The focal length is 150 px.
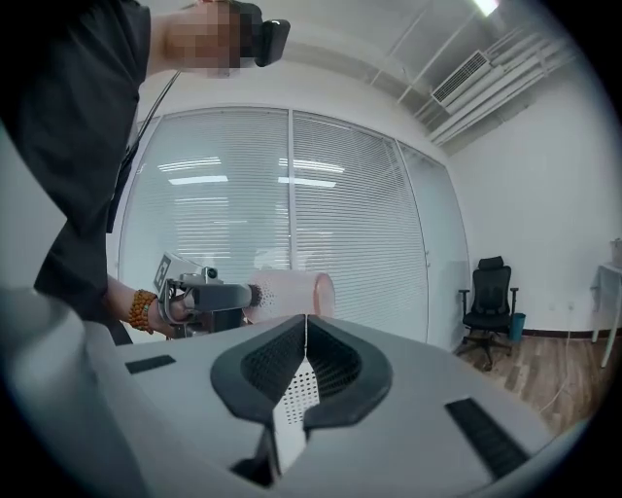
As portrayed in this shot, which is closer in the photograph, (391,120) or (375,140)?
(375,140)

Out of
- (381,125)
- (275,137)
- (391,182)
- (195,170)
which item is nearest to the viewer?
(195,170)

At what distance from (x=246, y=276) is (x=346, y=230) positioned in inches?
24.54

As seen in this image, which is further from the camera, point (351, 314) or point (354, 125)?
point (354, 125)

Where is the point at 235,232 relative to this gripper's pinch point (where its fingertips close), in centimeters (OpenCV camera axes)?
(-36.9, -11.1, 60.4)

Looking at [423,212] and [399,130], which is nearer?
[423,212]

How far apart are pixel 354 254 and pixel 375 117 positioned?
1559mm

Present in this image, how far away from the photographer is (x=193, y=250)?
2.100ft

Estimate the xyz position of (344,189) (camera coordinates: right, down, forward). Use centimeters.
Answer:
(23.8, -36.3, 92.0)

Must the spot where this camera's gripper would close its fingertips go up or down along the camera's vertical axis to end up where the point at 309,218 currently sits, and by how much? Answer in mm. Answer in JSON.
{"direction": "up", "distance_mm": 199}

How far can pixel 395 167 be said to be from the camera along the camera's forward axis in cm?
111.8

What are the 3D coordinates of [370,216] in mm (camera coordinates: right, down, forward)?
(422, -188, 939)

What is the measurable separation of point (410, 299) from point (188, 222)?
5.023 feet

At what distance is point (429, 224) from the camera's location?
1119mm

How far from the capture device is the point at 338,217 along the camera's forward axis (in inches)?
34.31

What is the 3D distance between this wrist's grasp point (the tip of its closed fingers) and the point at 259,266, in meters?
0.657

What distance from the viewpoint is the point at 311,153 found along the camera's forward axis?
0.905 metres

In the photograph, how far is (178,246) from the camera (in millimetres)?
619

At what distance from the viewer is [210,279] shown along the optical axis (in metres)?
0.214

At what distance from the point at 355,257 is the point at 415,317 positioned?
0.741 meters

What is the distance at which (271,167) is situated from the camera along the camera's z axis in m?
0.815

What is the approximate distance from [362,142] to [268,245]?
3.800 feet

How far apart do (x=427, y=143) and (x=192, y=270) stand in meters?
2.638

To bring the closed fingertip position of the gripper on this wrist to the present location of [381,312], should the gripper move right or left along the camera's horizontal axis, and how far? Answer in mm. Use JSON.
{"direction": "right", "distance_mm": 483}

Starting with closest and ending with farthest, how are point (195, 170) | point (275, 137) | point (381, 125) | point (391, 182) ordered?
point (195, 170) → point (275, 137) → point (391, 182) → point (381, 125)

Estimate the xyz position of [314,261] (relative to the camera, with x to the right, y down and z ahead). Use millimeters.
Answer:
(32, 93, 788)

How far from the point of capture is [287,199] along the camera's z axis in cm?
80.7
